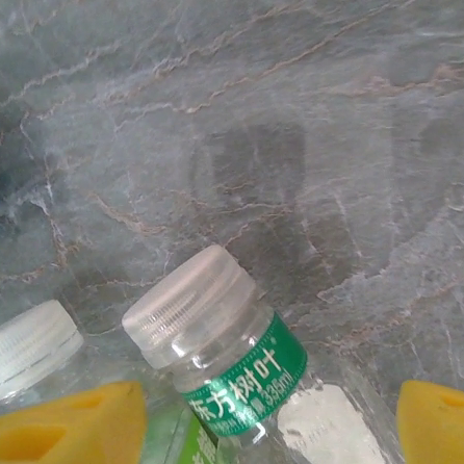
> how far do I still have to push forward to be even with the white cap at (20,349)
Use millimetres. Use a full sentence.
To be level with the white cap at (20,349), the gripper must still advance 26 mm.
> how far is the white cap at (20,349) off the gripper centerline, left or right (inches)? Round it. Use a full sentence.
For the fingers to line up with the white cap at (20,349), the hand should shift 3 in to the left.
